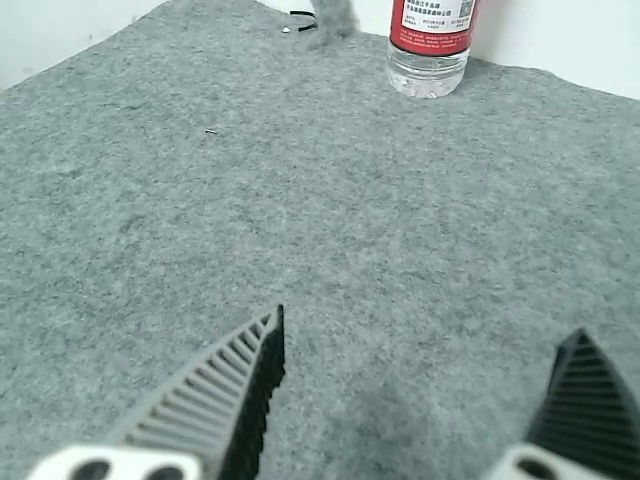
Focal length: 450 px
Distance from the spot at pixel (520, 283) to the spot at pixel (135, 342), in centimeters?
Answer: 19.4cm
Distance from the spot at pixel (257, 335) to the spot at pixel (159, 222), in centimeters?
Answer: 17.4cm
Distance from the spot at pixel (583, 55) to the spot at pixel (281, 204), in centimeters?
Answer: 27.1cm
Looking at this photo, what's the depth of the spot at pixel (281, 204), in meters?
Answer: 0.276m
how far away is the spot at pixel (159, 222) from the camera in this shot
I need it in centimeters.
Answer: 26.6cm
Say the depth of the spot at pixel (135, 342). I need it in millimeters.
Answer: 213mm
